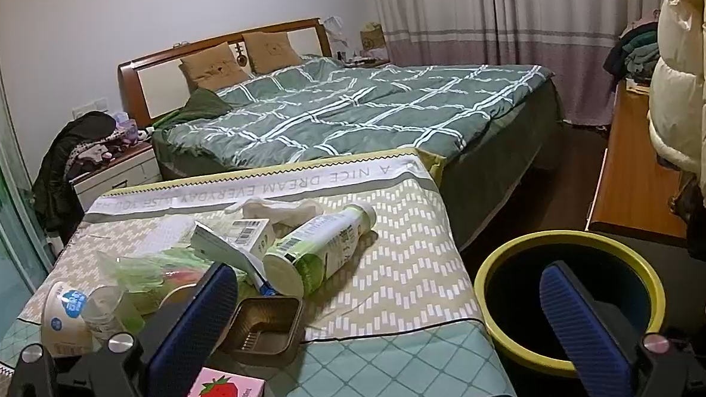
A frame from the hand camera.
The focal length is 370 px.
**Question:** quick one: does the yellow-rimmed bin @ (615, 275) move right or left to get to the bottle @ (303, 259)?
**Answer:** left

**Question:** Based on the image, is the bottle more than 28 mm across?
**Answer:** yep

